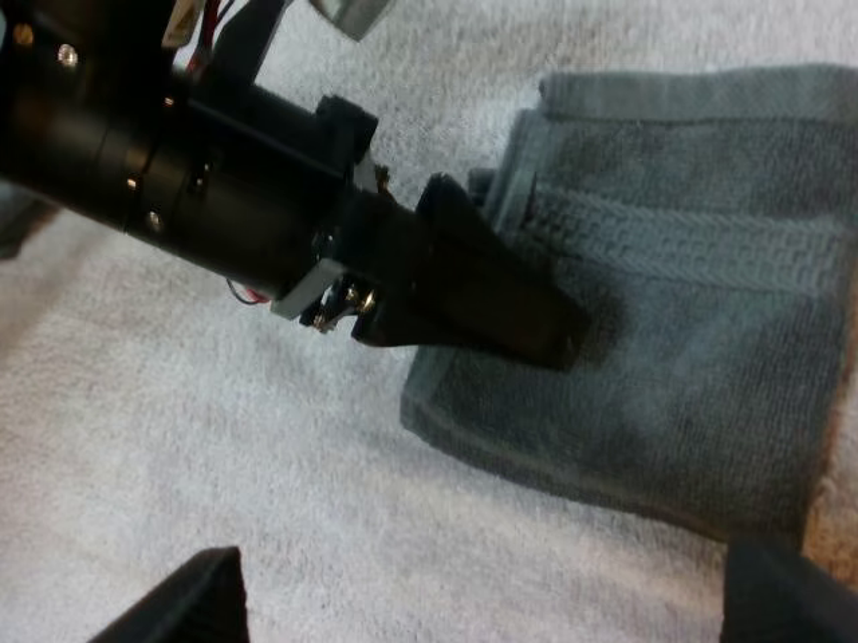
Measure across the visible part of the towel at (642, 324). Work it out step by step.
Actual span: about 17.1 cm
Endpoints: (593, 502), (712, 74)
Apparent span = sqrt((712 - 593)^2 + (502 - 74)^2) = 444 px
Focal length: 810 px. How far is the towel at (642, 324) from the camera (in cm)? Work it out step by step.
Distance from the camera = focal length * actual span / apparent span = 810 * 17.1 / 444 = 31.2 cm
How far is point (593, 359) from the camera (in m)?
0.314
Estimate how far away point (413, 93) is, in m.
0.383
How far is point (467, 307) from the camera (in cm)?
26.7
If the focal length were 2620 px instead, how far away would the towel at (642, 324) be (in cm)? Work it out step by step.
Distance from the camera = focal length * actual span / apparent span = 2620 * 17.1 / 444 = 100.9 cm
